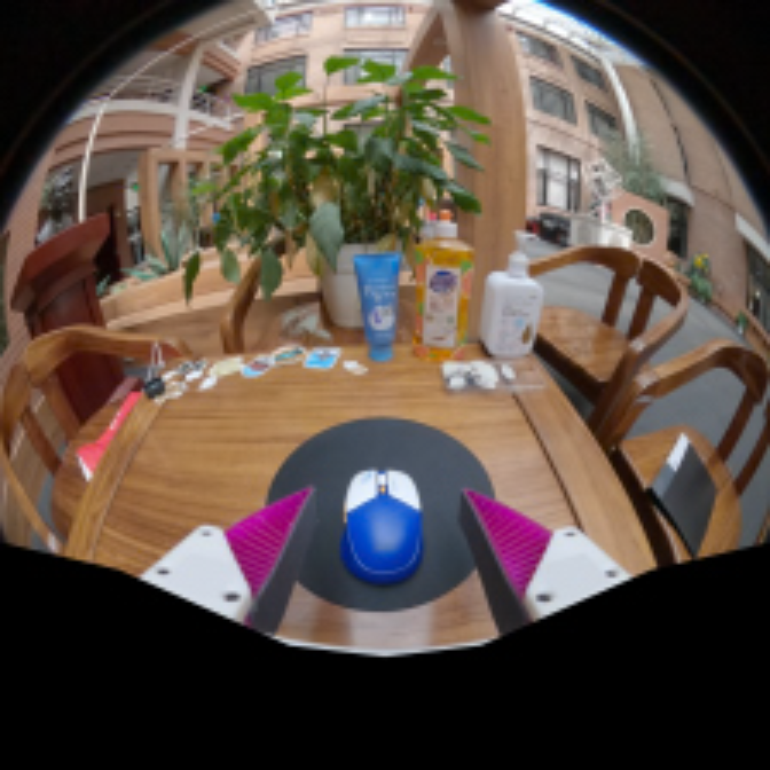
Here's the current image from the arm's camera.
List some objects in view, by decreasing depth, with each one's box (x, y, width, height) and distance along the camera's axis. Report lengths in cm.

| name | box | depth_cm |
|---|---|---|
| wooden chair | [529, 248, 159, 182] | 81.5 |
| sticker | [272, 347, 34, 17] | 47.7 |
| sticker | [306, 347, 34, 21] | 47.5 |
| sticker | [210, 358, 34, 20] | 45.9 |
| sticker | [241, 354, 34, 24] | 45.4 |
| white pump bottle | [481, 230, 62, 128] | 39.8 |
| black binder clip | [144, 344, 21, 55] | 39.3 |
| blue squeeze tube | [354, 251, 48, 110] | 38.8 |
| yellow soap bottle | [412, 210, 62, 151] | 36.9 |
| round black mouse pad | [268, 419, 227, 193] | 28.6 |
| blue and white computer mouse | [340, 471, 83, 113] | 19.6 |

